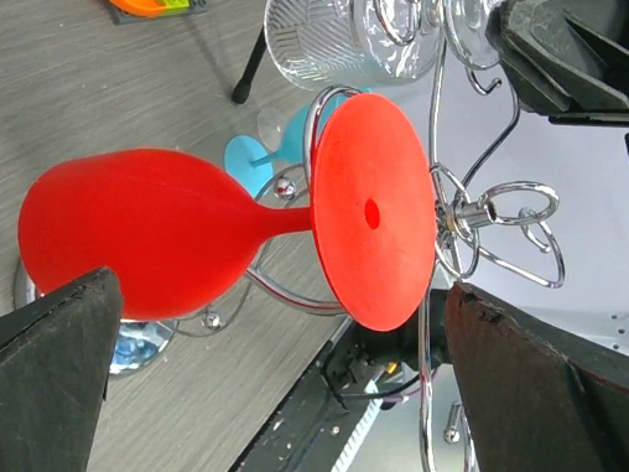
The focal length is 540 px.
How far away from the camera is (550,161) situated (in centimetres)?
79.3

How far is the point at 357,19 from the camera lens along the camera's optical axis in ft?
0.776

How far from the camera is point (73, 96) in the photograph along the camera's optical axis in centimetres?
46.8

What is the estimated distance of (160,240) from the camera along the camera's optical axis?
0.207m

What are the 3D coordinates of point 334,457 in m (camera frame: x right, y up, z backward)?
(0.023, -0.259, -0.635)

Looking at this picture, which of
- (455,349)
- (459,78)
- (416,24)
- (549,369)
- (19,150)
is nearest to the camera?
(549,369)

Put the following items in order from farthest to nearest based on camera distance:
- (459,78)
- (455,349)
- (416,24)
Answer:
1. (459,78)
2. (416,24)
3. (455,349)

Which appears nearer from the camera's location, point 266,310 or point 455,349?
point 455,349

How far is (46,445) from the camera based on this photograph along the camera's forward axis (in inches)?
3.99

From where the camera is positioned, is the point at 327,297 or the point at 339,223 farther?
the point at 327,297

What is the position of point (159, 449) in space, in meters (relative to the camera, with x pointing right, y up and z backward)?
(-0.137, -0.187, -0.470)

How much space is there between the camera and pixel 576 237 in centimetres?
83.2

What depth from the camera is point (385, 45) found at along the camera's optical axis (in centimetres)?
24.3

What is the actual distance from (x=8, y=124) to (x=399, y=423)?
1.969 feet

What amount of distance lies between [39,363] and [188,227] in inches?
4.42

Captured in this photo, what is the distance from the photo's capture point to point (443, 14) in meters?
0.213

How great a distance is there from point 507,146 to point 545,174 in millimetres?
69

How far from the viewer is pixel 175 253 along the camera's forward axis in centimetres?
20.7

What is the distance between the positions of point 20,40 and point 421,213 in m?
0.414

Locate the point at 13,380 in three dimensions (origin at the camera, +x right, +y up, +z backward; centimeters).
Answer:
(-5.0, -2.4, -8.8)

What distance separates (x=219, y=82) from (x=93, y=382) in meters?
0.533

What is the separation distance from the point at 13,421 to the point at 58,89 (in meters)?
0.439

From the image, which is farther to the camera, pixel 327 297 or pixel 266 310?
pixel 327 297
